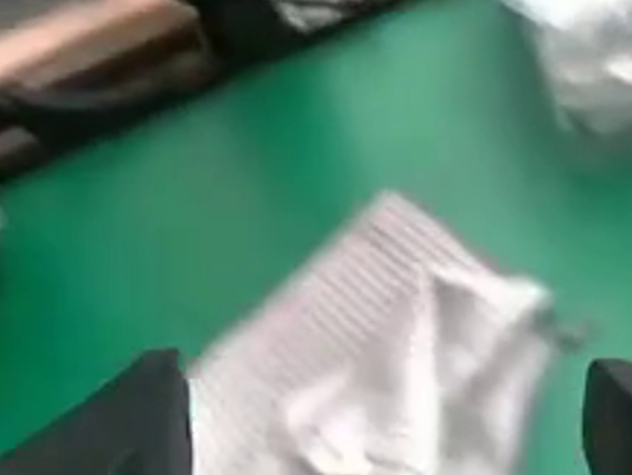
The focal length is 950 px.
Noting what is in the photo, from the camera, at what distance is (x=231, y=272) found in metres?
0.594

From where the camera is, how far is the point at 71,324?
1.993 ft

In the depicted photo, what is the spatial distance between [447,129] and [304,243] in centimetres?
12.1

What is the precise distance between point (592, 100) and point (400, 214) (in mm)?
128

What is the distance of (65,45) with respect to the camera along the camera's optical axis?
30.03 inches

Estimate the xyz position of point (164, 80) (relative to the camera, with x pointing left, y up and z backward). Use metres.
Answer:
(0.112, 0.117, -0.696)

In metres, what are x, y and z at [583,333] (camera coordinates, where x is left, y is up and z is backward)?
(-0.142, -0.051, -0.499)

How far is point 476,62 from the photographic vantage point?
2.111 feet

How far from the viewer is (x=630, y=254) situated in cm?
52.0

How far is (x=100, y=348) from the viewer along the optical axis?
0.589 metres

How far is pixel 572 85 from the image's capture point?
0.507 metres

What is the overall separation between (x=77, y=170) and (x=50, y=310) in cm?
12.3

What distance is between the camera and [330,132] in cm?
64.4

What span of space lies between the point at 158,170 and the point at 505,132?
244 mm

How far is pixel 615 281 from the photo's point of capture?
0.513m

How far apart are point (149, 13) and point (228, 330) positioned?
31.3 cm

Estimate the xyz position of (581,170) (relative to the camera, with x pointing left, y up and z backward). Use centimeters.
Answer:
(-15.9, 4.0, -56.4)

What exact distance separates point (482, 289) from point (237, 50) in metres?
0.296
